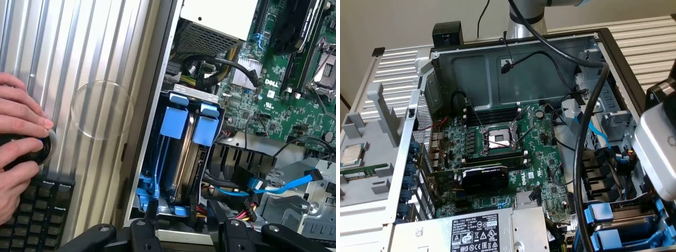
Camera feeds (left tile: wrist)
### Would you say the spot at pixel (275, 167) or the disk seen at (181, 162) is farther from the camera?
spot at pixel (275, 167)

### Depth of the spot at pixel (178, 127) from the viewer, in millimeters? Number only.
191

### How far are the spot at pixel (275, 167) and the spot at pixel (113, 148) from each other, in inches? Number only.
12.2

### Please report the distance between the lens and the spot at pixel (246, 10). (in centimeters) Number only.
17.6

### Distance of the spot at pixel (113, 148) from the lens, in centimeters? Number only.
34.5

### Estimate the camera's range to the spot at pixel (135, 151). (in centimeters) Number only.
17.5

